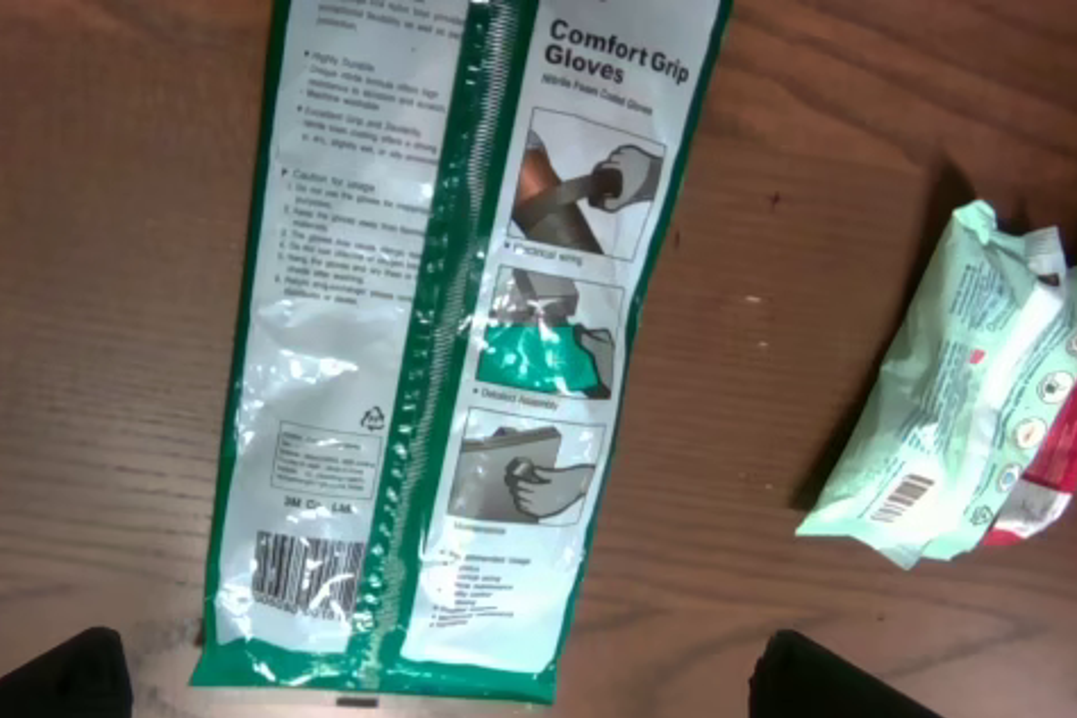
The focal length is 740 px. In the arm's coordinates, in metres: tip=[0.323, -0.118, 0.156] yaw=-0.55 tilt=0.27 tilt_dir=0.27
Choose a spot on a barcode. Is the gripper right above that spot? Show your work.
Barcode: pixel (305, 566)
Spot straight below the gripper: (347, 392)
Offset right in the picture ≈ -0.016 m
Offset up in the picture ≈ -0.060 m
Picture right, in the arm's axes = (cos(yaw), sin(yaw)) = (cos(-0.55), sin(-0.55)) = (0.853, -0.523)
Picture up, in the arm's axes = (-sin(yaw), cos(yaw)) = (0.523, 0.853)
Move = offset right × picture right + offset up × picture up = -0.016 × (0.853, -0.523) + (-0.060) × (0.523, 0.853) = (-0.045, -0.043) m
Target = tip + move = (0.323, -0.118) + (-0.045, -0.043) = (0.278, -0.161) m
Distance to move = √((-0.045)² + (-0.043)²) = 0.062 m
Lined up (within 0.02 m)? 0.062 ≥ 0.02, so no
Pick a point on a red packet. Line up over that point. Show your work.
Red packet: pixel (1048, 485)
Spot straight below the gripper: (347, 392)
Offset right in the picture ≈ 0.274 m
Offset up in the picture ≈ -0.045 m
Picture right, in the arm's axes = (cos(yaw), sin(yaw)) = (cos(-0.55), sin(-0.55)) = (0.853, -0.523)
Picture up, in the arm's axes = (-sin(yaw), cos(yaw)) = (0.523, 0.853)
Move = offset right × picture right + offset up × picture up = 0.274 × (0.853, -0.523) + (-0.045) × (0.523, 0.853) = (0.210, -0.182) m
Target = tip + move = (0.323, -0.118) + (0.210, -0.182) = (0.533, -0.300) m
Distance to move = √(0.210² + (-0.182)²) = 0.278 m
Lined up before the move (within 0.02 m)? 0.278 ≥ 0.02, so no
